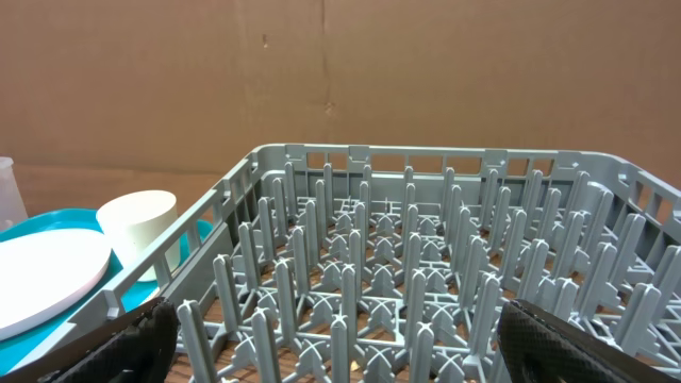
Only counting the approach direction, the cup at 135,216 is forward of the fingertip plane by 24.4 cm.
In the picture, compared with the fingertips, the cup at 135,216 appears higher.
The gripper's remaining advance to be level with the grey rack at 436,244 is 29.3 cm.
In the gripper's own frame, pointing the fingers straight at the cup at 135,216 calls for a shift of 21.4 cm to the left and 10.4 cm down.
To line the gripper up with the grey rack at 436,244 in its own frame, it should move 12.2 cm to the right and 16.9 cm down.
